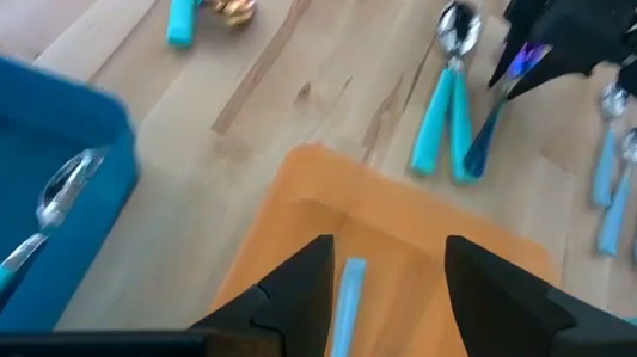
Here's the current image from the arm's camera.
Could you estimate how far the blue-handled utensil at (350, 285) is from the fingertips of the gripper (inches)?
About 6.7 in

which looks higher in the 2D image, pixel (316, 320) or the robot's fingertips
The robot's fingertips

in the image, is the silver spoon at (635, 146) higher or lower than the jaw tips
Higher

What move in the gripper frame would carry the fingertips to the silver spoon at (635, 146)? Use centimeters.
Right: 27.7 cm, down: 4.3 cm and forward: 29.0 cm

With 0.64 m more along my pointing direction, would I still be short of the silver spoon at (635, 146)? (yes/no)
No

